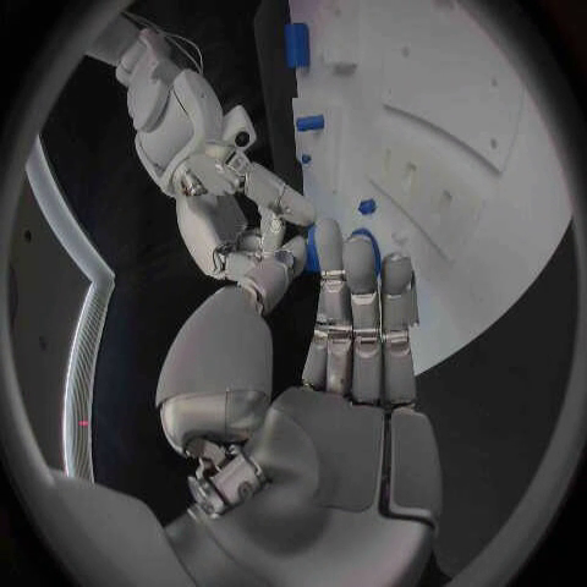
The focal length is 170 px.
* **range to pixel column 428, row 201:** 100 millimetres
* **pixel column 146, row 267 camera range:** 1099 millimetres
* **closer: pixel column 332, row 171 or pixel column 406, row 246:** pixel column 406, row 246
* **range pixel column 333, row 155 to pixel column 396, row 133:** 117 millimetres
